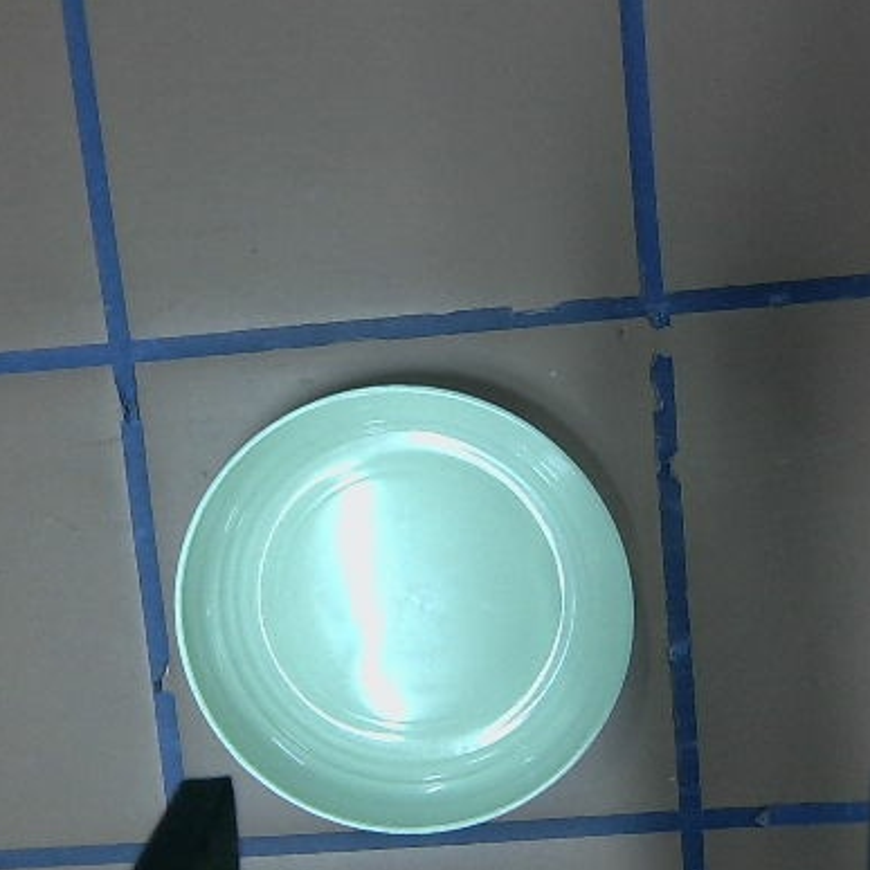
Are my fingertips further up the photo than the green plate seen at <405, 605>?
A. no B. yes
A.
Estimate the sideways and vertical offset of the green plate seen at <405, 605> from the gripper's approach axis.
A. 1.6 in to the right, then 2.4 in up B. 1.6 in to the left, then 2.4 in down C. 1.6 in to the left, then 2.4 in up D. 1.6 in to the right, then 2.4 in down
B.
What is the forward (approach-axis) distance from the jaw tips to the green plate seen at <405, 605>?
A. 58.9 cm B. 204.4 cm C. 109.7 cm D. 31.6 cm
D.
